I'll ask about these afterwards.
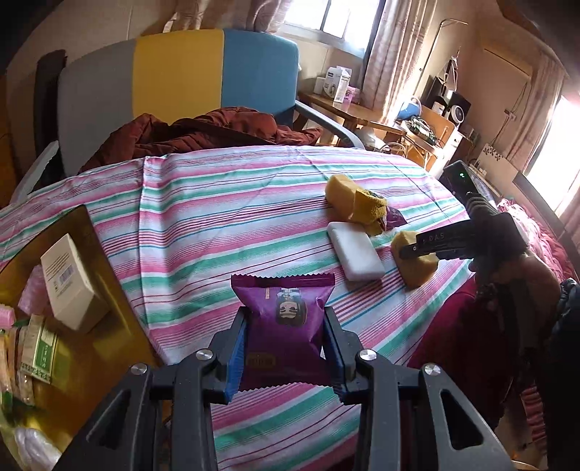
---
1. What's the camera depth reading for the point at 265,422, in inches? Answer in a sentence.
From where the picture was taken, the point at 265,422 is about 6 inches away.
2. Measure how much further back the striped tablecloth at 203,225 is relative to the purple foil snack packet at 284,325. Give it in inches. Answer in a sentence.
Subtracting the depth of the purple foil snack packet at 284,325 from that of the striped tablecloth at 203,225 gives 7 inches.
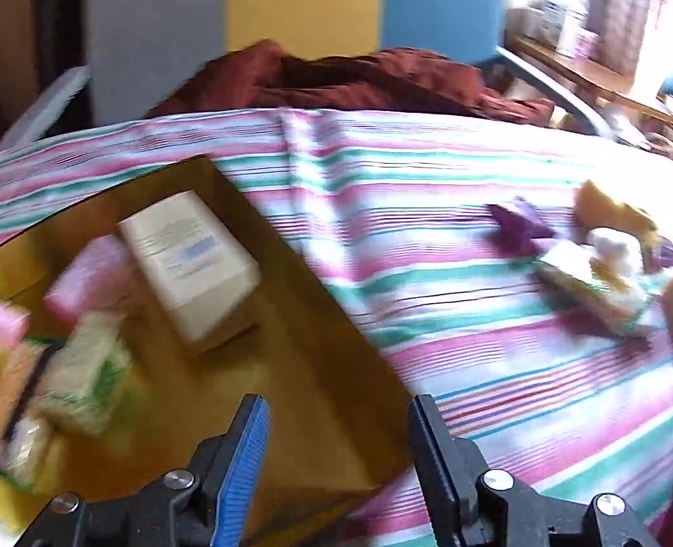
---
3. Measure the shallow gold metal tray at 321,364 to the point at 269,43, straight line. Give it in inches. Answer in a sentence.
Going straight from the shallow gold metal tray at 321,364 to the point at 269,43 covers 23 inches.
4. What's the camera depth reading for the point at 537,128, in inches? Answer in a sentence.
Judging by eye, the point at 537,128 is 22 inches from the camera.
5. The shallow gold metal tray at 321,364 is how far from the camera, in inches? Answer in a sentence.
The camera's distance to the shallow gold metal tray at 321,364 comes out to 9 inches.
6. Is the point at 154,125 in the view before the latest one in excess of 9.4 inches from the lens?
yep
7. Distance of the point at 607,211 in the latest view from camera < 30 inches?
yep
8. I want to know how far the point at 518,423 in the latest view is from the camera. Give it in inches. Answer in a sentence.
The point at 518,423 in the latest view lies at roughly 8 inches from the camera.
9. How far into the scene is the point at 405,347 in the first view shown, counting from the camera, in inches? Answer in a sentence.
Looking through the camera, the point at 405,347 in the first view shown is about 9 inches away.
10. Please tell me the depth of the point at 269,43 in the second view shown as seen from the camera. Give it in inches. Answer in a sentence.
The point at 269,43 in the second view shown lies at roughly 23 inches from the camera.
